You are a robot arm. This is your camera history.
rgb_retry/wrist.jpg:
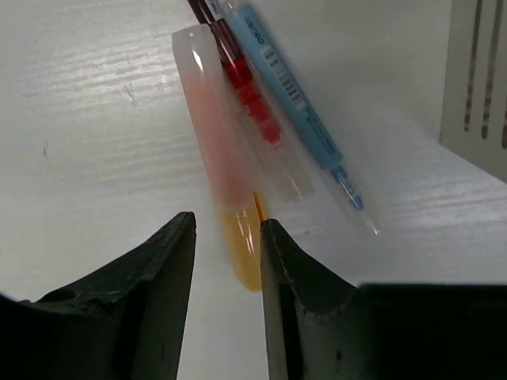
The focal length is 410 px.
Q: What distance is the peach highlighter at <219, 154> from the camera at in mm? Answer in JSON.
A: {"value_mm": 172}
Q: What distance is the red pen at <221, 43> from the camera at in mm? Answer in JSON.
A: {"value_mm": 163}
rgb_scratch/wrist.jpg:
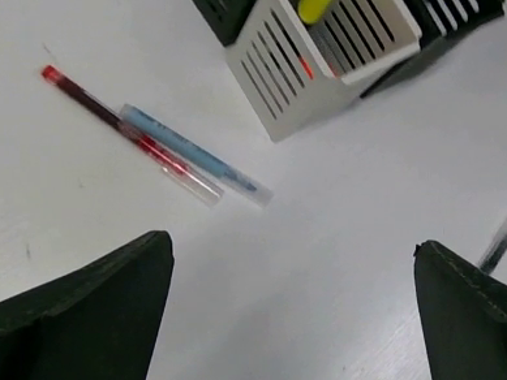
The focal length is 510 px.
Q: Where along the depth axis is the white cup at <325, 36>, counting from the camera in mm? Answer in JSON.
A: {"value_mm": 402}
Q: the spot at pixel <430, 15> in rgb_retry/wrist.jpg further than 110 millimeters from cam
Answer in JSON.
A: {"value": true}
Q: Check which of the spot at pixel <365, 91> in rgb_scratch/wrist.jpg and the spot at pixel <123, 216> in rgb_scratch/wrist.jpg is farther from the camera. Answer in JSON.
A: {"value": "spot at pixel <365, 91> in rgb_scratch/wrist.jpg"}
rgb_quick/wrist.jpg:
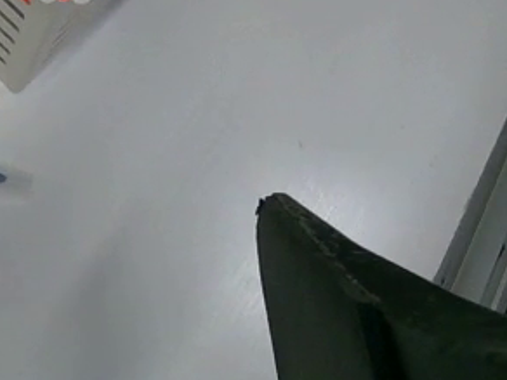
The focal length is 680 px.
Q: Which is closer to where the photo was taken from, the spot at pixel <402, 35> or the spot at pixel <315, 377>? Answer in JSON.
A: {"value": "spot at pixel <315, 377>"}
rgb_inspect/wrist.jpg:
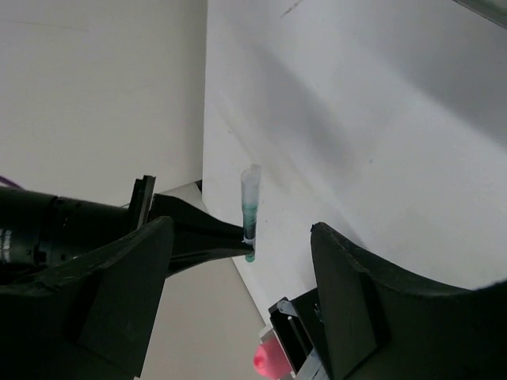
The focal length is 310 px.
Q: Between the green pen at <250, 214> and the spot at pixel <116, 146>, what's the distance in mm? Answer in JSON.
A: {"value_mm": 591}
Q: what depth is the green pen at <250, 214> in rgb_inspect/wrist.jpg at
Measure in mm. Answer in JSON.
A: {"value_mm": 210}
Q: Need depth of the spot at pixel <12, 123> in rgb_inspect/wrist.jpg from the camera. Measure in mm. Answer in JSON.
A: {"value_mm": 549}
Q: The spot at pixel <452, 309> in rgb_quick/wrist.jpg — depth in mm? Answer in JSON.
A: {"value_mm": 90}
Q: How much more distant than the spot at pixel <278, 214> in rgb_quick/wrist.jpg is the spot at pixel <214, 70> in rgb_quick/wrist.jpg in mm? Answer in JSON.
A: {"value_mm": 247}
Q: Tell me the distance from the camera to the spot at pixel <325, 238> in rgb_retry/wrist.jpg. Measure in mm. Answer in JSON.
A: {"value_mm": 199}
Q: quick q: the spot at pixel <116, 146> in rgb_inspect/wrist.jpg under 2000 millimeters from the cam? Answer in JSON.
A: {"value": true}
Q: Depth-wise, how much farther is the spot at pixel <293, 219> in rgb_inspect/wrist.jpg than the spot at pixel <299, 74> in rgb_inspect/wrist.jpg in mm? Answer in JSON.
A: {"value_mm": 114}
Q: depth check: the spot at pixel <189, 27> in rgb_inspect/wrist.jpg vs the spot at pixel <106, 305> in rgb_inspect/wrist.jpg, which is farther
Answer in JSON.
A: {"value": "spot at pixel <189, 27> in rgb_inspect/wrist.jpg"}
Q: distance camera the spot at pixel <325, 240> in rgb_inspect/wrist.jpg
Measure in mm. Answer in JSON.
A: {"value_mm": 120}
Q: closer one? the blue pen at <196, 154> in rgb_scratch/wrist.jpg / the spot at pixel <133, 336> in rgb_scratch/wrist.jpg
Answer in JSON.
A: {"value": "spot at pixel <133, 336> in rgb_scratch/wrist.jpg"}
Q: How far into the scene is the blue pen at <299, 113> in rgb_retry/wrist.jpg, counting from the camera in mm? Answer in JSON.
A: {"value_mm": 173}
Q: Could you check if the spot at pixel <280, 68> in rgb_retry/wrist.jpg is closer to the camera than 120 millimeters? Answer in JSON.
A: {"value": false}
